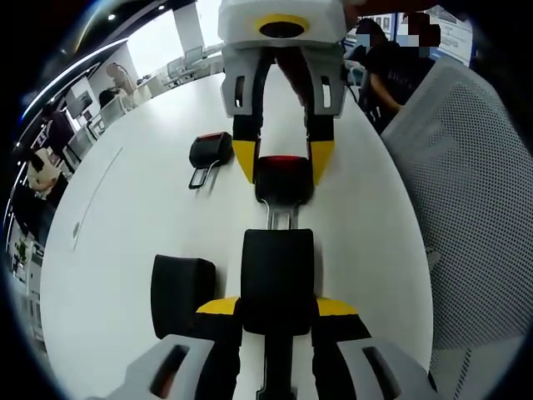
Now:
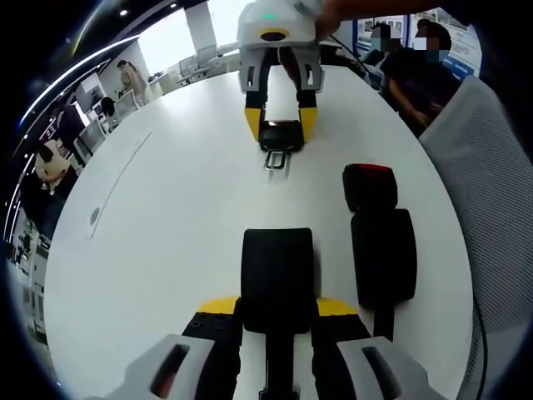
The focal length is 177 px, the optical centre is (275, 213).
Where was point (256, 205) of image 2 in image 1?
[177, 224]
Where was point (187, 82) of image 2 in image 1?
[175, 83]
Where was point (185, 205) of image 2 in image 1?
[131, 223]
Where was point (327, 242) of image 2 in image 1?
[229, 264]
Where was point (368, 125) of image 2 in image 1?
hidden
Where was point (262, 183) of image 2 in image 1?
[185, 203]
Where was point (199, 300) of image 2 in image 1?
[135, 305]
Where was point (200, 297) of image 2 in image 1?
[136, 303]
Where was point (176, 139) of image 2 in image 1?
[136, 157]
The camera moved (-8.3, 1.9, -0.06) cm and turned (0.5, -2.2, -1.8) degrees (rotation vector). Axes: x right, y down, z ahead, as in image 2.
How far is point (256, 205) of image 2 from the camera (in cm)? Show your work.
Match in image 1: (177, 224)
Lens distortion: too large to triangulate
Depth ≈ 17.9 cm
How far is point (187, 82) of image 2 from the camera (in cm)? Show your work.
Match in image 1: (175, 83)
Lens distortion: too large to triangulate
Depth ≈ 266.3 cm
